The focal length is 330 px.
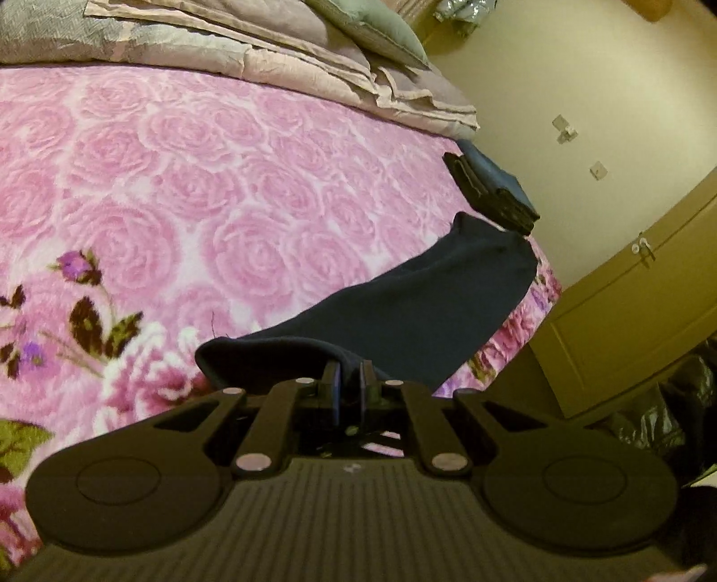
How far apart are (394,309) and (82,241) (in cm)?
37.2

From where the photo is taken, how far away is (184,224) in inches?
12.80

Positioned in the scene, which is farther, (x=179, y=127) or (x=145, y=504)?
(x=179, y=127)

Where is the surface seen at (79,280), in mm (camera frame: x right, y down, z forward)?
(-245, -9, 218)

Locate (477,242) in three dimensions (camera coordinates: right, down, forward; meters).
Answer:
(0.264, -0.107, 0.694)

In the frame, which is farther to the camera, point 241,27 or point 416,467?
point 241,27

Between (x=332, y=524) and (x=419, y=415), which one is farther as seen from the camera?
(x=419, y=415)

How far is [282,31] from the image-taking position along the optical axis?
1.792ft

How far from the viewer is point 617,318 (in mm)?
1549

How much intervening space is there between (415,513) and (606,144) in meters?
2.361

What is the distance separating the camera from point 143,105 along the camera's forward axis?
368 millimetres

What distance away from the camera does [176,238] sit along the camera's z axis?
31.0 cm

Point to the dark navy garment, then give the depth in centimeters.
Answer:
(403, 305), 44.3 centimeters

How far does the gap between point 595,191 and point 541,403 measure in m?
1.401

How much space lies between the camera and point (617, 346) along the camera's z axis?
5.123 feet

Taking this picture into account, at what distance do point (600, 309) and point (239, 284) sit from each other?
2.058m

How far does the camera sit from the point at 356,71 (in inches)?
28.78

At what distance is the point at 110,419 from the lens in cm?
18.5
